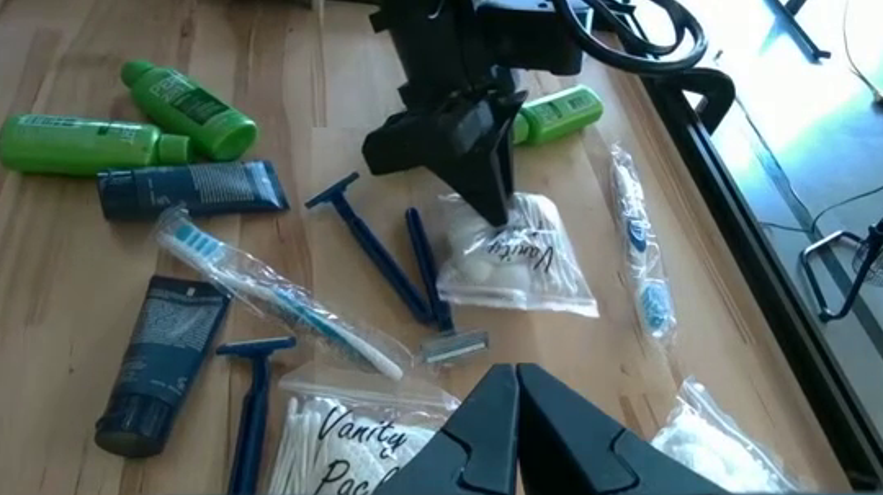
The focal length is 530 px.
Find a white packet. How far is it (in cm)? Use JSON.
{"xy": [510, 268], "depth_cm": 33.3}
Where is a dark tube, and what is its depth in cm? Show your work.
Pixel: (187, 304)
Edge pixels: (127, 456), (194, 281)
Span in the image = √((194 − 127)² + (456 − 281)²) = 187 px
Real span ≈ 10.0 cm
Depth = focal length × real span ÷ span in the image = 530 × 10.0 ÷ 187 = 28.3 cm
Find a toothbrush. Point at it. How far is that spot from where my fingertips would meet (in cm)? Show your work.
Where the fingertips would meet: pixel (523, 379), depth ≈ 10.9 cm
Toothbrush: pixel (187, 240), depth ≈ 30.3 cm
Forward = object depth − fingertip depth = 30.3 − 10.9 = 19.4 cm
Right of the fingertips ≈ -17.5 cm
Down from the fingertips ≈ -4.6 cm
Straight-line distance = √(forward² + right² + down²) = √(19.4² + (-17.5)² + (-4.6)²) = 26.5 cm
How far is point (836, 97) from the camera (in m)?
2.424
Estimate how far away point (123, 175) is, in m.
0.304
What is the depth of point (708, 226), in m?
0.430
